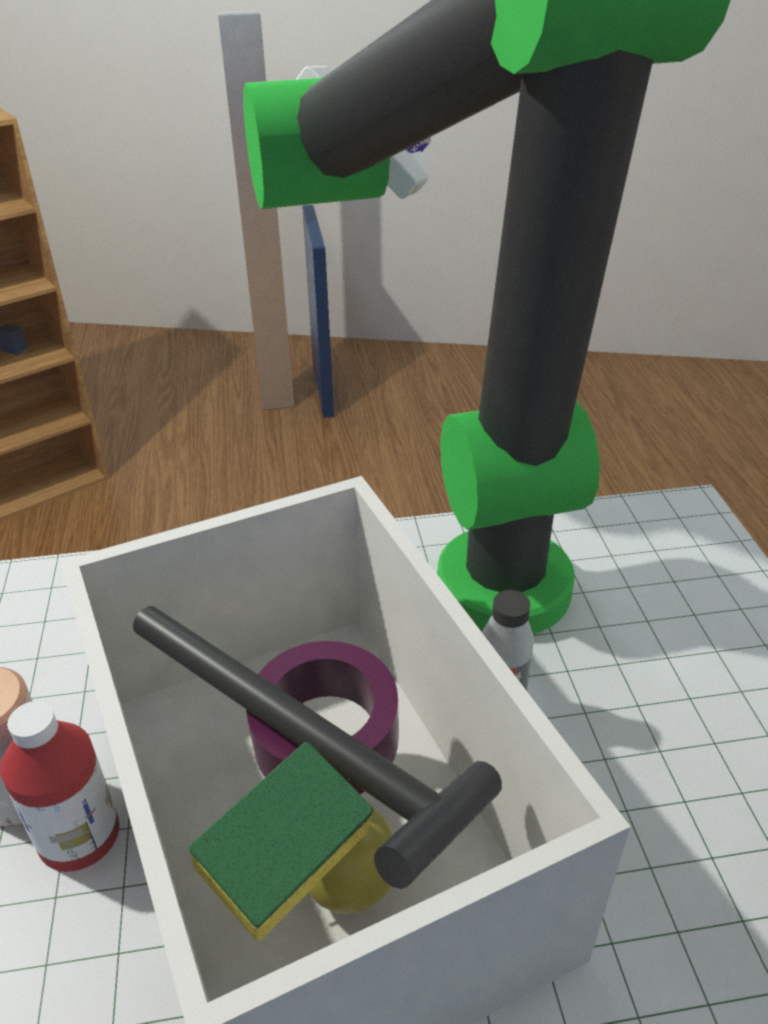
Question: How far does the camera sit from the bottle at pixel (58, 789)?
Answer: about 60.4 cm

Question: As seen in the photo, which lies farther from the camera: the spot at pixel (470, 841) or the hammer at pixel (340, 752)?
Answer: the spot at pixel (470, 841)

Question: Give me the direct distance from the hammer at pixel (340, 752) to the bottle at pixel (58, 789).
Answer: about 20.2 cm

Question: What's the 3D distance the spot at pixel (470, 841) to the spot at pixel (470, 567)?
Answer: about 27.4 cm

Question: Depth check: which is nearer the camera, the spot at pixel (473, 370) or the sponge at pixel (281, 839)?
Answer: the sponge at pixel (281, 839)

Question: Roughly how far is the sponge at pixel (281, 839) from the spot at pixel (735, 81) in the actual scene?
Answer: about 284.1 cm

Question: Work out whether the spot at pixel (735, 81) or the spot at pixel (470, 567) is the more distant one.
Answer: the spot at pixel (735, 81)

